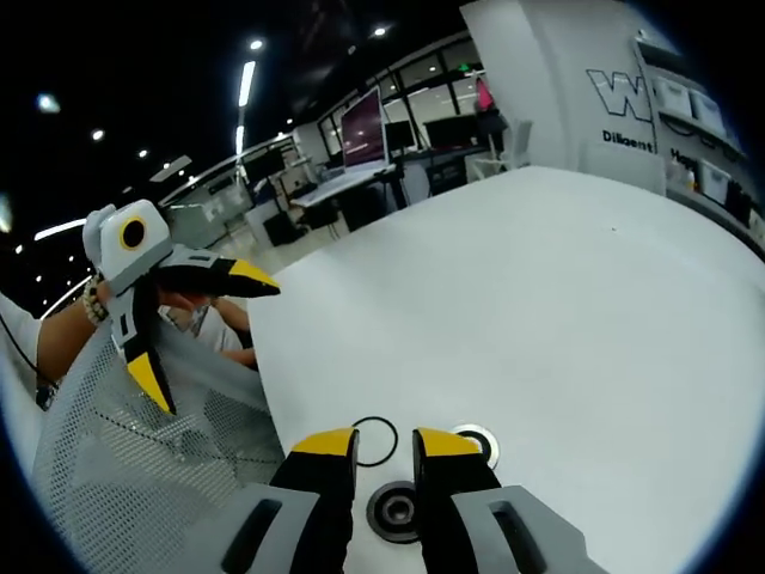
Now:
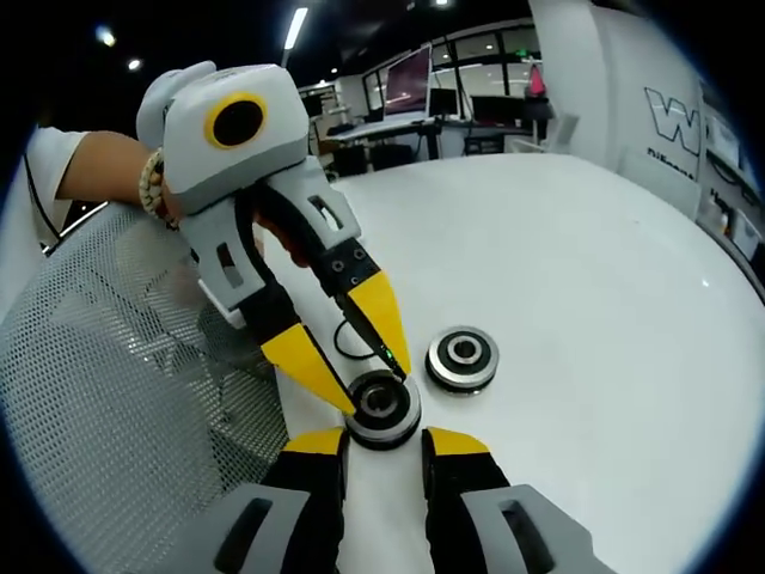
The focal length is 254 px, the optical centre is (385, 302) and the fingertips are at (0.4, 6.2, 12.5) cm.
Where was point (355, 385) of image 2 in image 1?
[376, 497]
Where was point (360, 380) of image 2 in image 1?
[380, 492]
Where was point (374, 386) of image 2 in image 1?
[394, 498]
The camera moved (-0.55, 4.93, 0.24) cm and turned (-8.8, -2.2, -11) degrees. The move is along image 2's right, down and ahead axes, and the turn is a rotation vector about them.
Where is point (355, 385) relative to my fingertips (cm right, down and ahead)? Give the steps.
In image 1: (376, 497)
Lens distortion: too large to triangulate
Depth ~ 13.5 cm
Right of the camera ~ -1.7 cm
Down from the camera ~ 4.6 cm
From the fingertips = (right, down, depth) - fingertips = (-1.7, 4.6, 13.5) - (0.4, 6.2, 12.5) = (-2.1, -1.6, 1.0) cm
Would the fingertips close on that exact spot? maybe
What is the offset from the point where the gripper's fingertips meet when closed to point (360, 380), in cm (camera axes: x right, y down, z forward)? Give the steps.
In image 1: (380, 492)
Lens distortion: too large to triangulate
Depth ~ 13.6 cm
Right of the camera = (x - centre x) * depth / focal length = (360 - 385) * 13.6 / 254 = -1.3 cm
Down from the camera = (y - centre y) * depth / focal length = (380 - 302) * 13.6 / 254 = 4.2 cm
From the fingertips = (right, down, depth) - fingertips = (-1.3, 4.2, 13.6) - (0.4, 6.2, 12.5) = (-1.7, -2.0, 1.1) cm
Would the fingertips close on that exact spot? no
